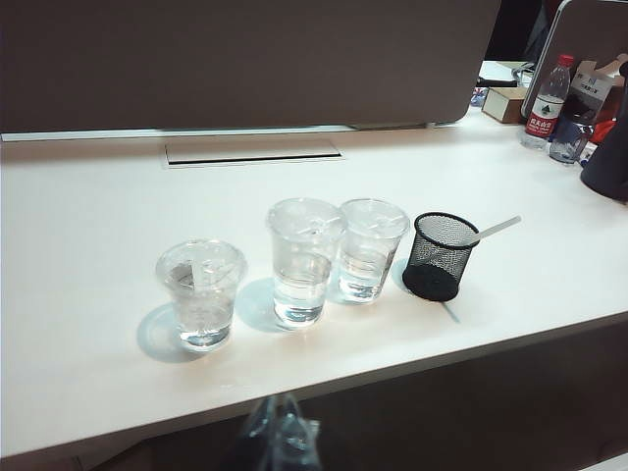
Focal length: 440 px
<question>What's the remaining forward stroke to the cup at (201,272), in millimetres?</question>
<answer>357 millimetres</answer>
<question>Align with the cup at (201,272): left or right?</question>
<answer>left</answer>
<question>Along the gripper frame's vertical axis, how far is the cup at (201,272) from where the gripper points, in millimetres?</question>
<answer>down: 202 millimetres</answer>
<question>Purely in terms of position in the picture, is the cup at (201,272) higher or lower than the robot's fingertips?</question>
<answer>higher</answer>
